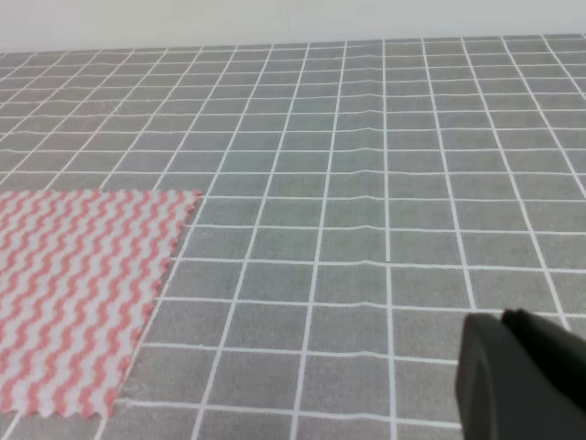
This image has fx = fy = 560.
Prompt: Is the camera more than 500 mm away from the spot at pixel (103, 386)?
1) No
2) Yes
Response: 1) No

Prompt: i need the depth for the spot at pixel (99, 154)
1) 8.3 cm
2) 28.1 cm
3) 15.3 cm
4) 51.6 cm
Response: 4) 51.6 cm

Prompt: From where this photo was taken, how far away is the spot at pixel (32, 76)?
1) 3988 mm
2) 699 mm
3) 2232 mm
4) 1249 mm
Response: 2) 699 mm

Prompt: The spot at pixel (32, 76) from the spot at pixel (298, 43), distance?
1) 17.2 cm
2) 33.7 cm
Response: 2) 33.7 cm

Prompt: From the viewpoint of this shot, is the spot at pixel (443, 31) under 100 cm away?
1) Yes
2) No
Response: 1) Yes

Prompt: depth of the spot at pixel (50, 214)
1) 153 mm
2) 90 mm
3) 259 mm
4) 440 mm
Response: 4) 440 mm

